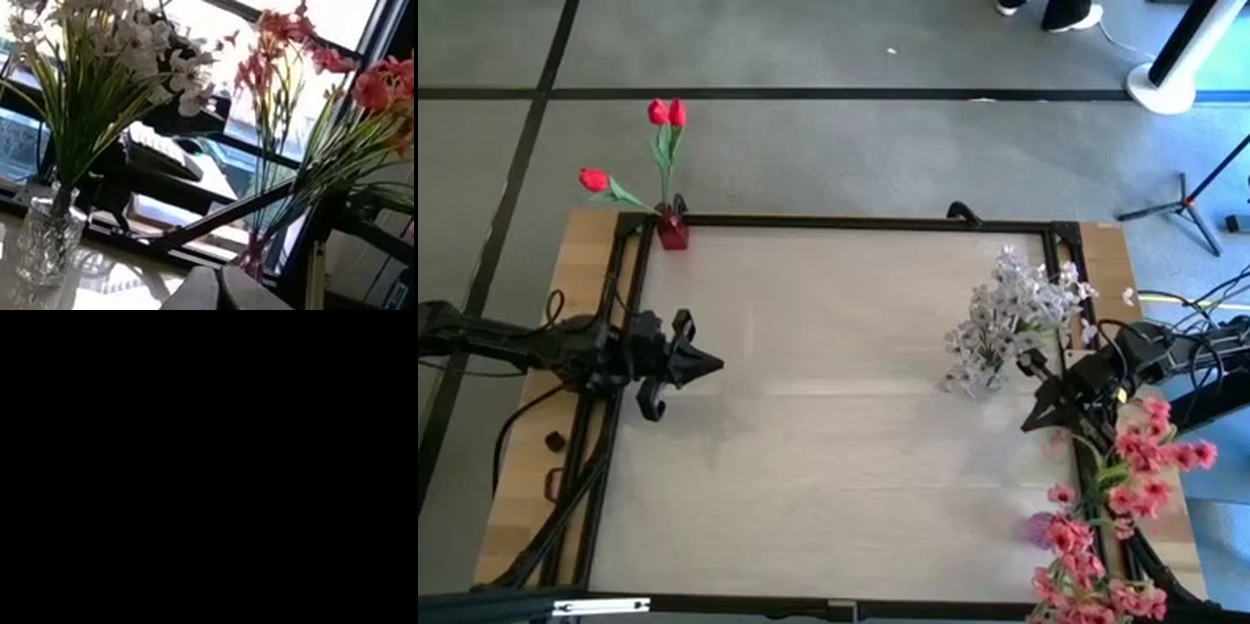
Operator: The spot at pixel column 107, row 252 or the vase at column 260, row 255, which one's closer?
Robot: the spot at pixel column 107, row 252
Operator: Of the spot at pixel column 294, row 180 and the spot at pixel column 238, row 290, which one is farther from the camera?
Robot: the spot at pixel column 294, row 180
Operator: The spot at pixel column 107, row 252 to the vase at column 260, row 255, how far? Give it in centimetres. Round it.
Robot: 26 cm
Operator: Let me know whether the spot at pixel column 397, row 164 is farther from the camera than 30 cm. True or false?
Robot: true
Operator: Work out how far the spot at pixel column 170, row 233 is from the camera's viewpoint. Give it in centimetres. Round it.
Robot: 79 cm
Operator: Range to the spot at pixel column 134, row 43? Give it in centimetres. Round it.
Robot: 45 cm
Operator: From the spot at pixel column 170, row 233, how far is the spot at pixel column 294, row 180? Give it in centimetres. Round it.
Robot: 21 cm
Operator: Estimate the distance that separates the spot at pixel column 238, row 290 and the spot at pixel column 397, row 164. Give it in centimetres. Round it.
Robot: 63 cm
